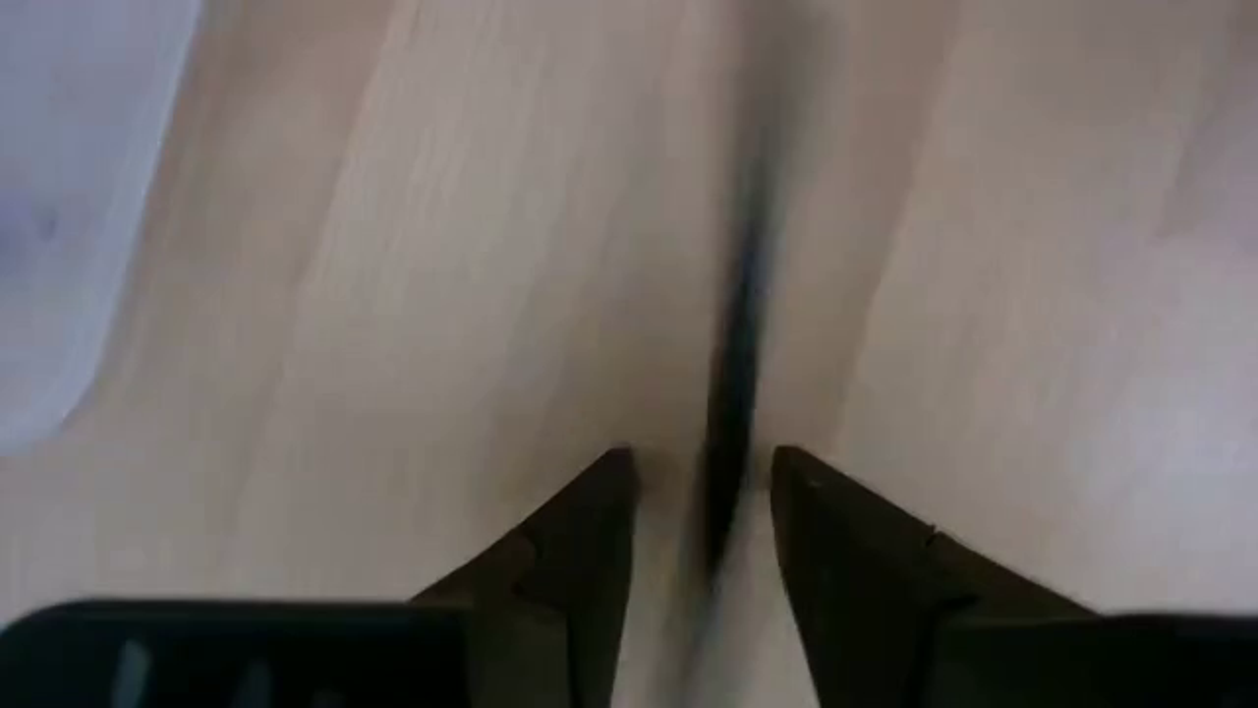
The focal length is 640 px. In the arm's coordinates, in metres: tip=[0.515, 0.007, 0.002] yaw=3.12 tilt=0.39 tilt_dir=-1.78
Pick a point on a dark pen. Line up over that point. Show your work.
Dark pen: at (738, 337)
Where the gripper would land: (693, 471)
Error right in the picture ~ 0.008 m
Error up in the picture ~ 0.023 m
Picture right, in the arm's axes = (cos(yaw), sin(yaw)) = (cos(3.12), sin(3.12)) = (-1.000, 0.022)
Picture up, in the arm's axes = (-sin(yaw), cos(yaw)) = (-0.022, -1.000)
Move = error right * picture right + error up * picture up = 0.008 * (-1.000, 0.022) + 0.023 * (-0.022, -1.000) = (-0.009, -0.023) m
Target = tip + move = (0.515, 0.007) + (-0.009, -0.023) = (0.506, -0.016) m
Distance to move = sqrt((-0.009)**2 + (-0.023)**2) = 0.025 m
Lined up already (within 0.02 m)? 0.025 >= 0.02, so no
